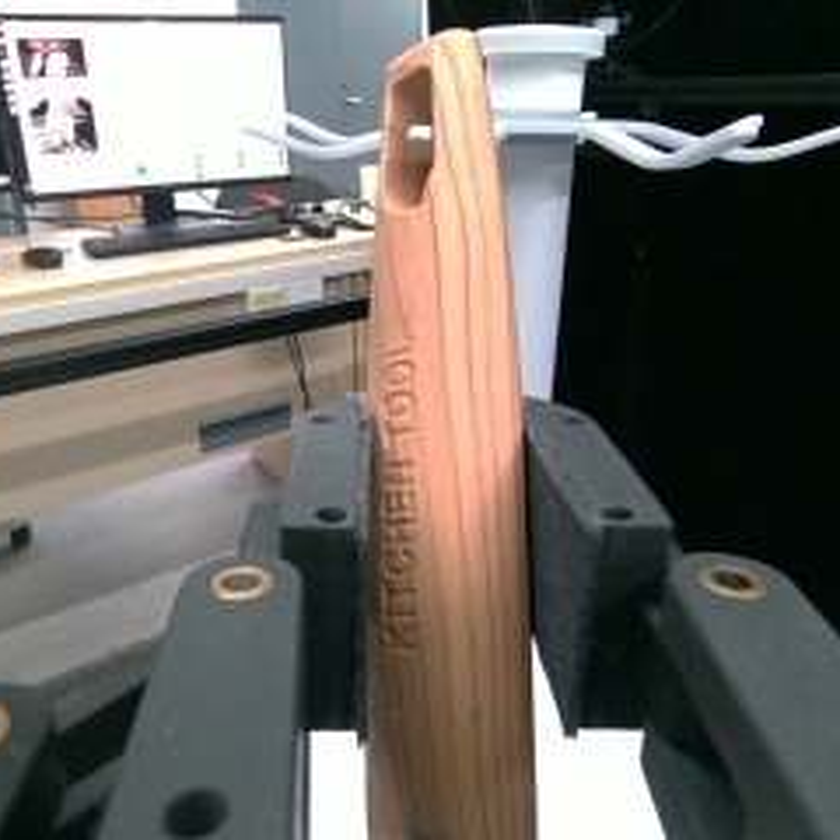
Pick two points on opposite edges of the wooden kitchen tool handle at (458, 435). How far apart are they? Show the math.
Real span ≈ 1.8 cm
Opposite edges: (376, 435), (523, 435)
Span in the image = 523 − 376 = 147 px
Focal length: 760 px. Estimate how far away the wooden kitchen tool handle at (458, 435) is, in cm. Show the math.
Distance = focal length × real span ÷ span in the image = 760 × 1.8 ÷ 147 = 9.3 cm
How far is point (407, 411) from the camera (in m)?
0.094
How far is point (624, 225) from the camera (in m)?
1.349
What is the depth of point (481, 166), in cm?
9.7
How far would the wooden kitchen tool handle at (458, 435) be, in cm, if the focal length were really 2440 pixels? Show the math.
Distance = focal length × real span ÷ span in the image = 2440 × 1.8 ÷ 147 = 29.9 cm
